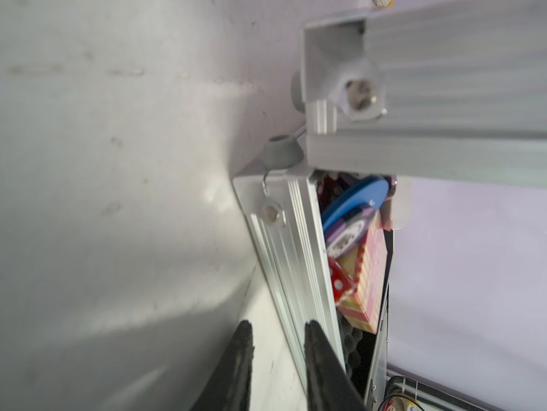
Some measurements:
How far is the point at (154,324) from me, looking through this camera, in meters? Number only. 0.069
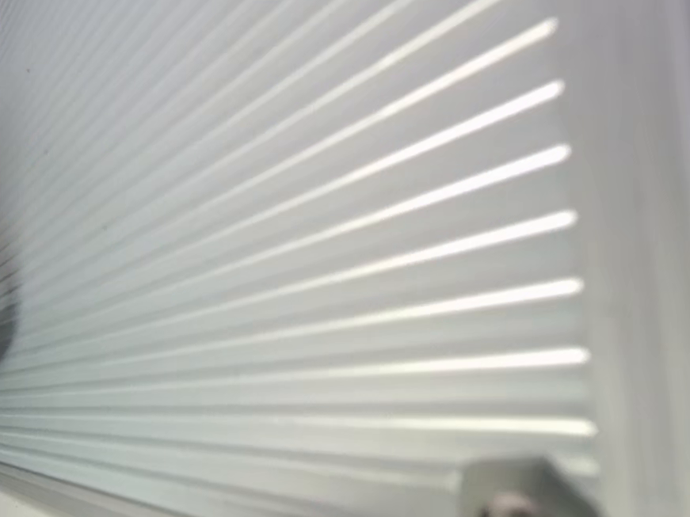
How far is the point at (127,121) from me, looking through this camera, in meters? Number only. 0.110
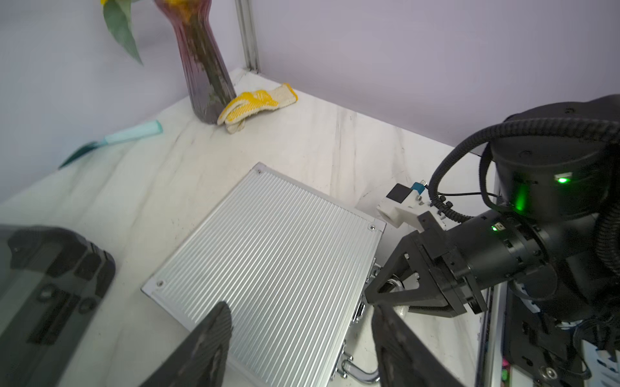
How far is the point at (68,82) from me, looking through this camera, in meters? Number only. 0.388
